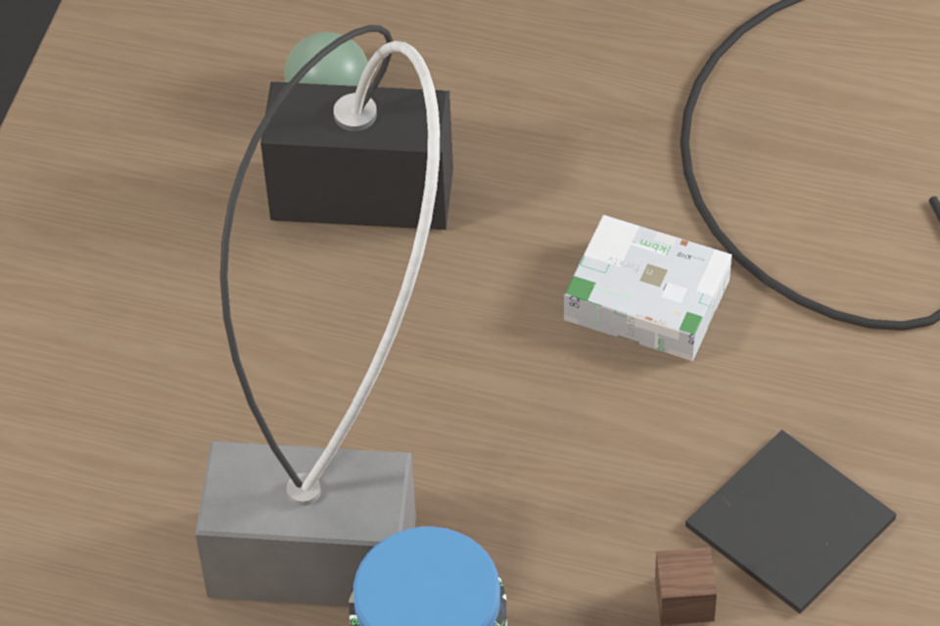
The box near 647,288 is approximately 9 centimetres in width.
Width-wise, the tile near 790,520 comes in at 9 centimetres.
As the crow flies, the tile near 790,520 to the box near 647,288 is 18 centimetres.
